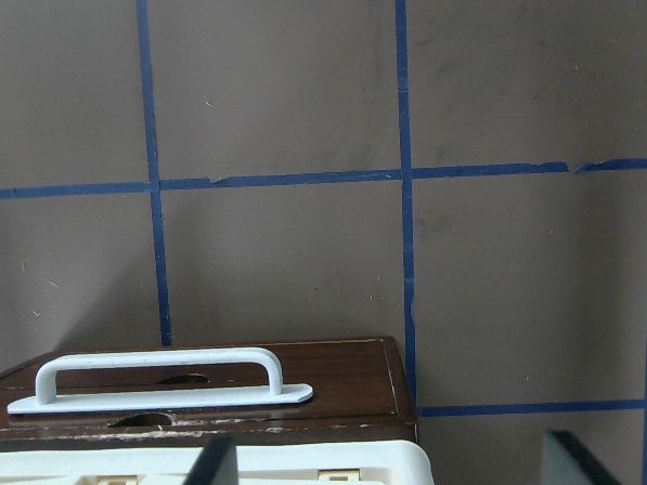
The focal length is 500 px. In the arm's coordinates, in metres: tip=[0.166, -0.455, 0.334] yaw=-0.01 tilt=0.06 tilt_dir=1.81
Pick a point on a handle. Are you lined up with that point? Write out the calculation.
Handle: at (249, 354)
Spot straight below the gripper: (369, 303)
Gap right in the picture ≈ -0.083 m
Gap up in the picture ≈ -0.011 m
Picture right, in the arm's axes = (cos(yaw), sin(yaw)) = (cos(-0.01), sin(-0.01)) = (1.000, -0.010)
Picture up, in the arm's axes = (-sin(yaw), cos(yaw)) = (0.010, 1.000)
Move = gap right · picture right + gap up · picture up = -0.083 · (1.000, -0.010) + (-0.011) · (0.010, 1.000) = (-0.083, -0.010) m
New position = tip + move = (0.166, -0.455) + (-0.083, -0.010) = (0.083, -0.465) m
Distance to move = √((-0.083)² + (-0.010)²) = 0.084 m
Lined up (within 0.02 m)? 0.084 ≥ 0.02, so no
